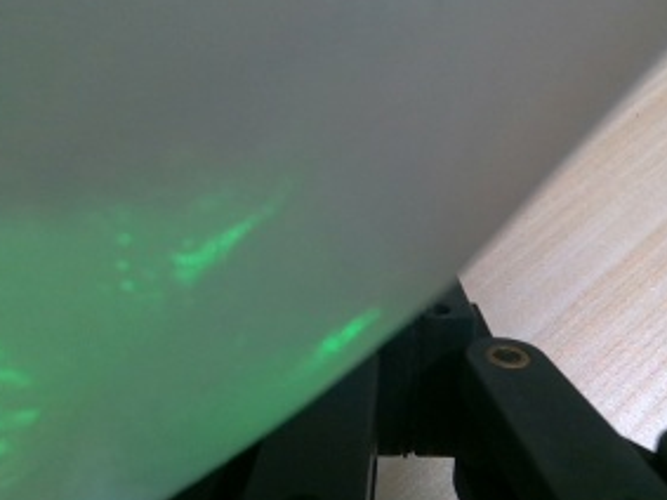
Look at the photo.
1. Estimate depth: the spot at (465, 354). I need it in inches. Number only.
3
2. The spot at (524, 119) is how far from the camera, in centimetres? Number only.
14
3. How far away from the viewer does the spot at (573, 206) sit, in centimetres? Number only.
13
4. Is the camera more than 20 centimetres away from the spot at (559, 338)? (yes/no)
no
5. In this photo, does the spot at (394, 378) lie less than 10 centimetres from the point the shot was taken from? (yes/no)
yes
